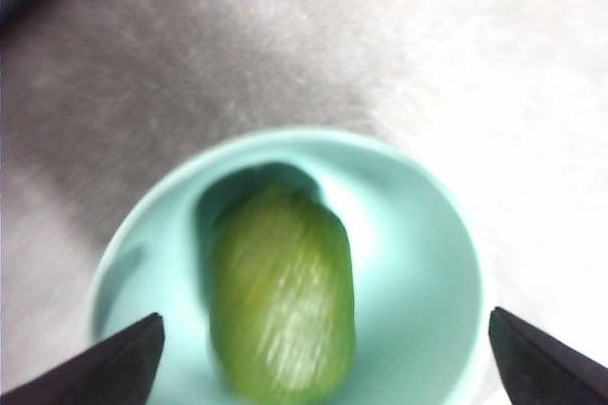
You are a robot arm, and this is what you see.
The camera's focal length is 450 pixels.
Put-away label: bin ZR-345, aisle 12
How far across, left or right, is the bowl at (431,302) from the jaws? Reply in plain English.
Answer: In the left-right direction, the bowl at (431,302) is displaced from the claw by 3.7 centimeters right.
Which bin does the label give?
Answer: ZR-345
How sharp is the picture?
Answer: It is blurry, with soft edges throughout.
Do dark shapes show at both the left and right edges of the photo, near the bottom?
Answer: Yes, there are dark shapes at the lower left and lower right edges.
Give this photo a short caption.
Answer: Green object in a teal bowl
